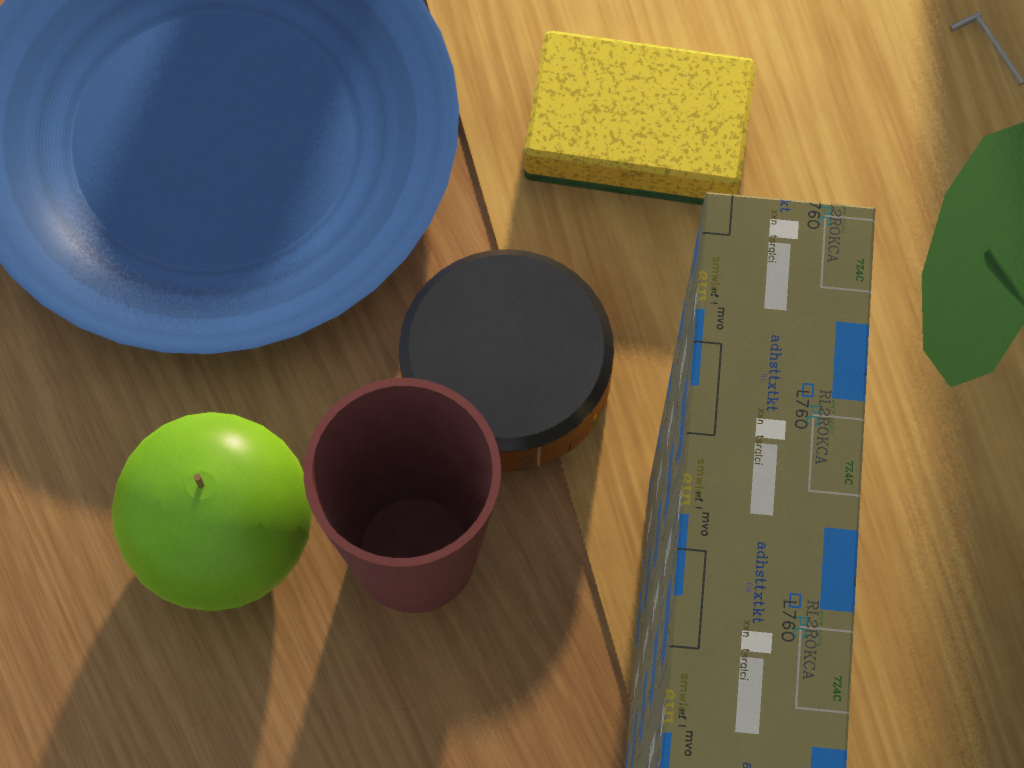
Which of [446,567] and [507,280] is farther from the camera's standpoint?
[507,280]

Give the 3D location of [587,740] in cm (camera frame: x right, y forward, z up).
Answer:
(2.9, 88.9, -13.8)

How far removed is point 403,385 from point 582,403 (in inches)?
3.95

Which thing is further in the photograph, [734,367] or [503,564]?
[503,564]

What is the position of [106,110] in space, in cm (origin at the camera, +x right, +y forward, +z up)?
(-17.2, 97.4, 11.6)

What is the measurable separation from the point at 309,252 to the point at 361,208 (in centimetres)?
2.9

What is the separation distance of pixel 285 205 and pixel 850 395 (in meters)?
0.386

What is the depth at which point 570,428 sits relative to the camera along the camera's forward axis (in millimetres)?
895

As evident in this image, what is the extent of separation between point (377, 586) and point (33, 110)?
0.879 ft

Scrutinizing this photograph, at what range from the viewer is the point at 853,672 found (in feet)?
2.936

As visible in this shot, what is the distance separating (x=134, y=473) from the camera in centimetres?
86.1

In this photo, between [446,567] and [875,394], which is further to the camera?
[875,394]

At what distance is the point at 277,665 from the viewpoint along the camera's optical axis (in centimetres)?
89.9

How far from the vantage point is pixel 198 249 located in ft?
3.125

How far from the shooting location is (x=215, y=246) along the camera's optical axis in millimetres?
953

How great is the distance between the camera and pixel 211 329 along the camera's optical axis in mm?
925

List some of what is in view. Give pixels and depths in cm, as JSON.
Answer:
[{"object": "hex key", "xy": [992, 41], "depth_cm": 98.3}, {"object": "can", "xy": [514, 349], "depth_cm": 90.2}]

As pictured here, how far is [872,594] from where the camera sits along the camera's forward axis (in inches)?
35.64
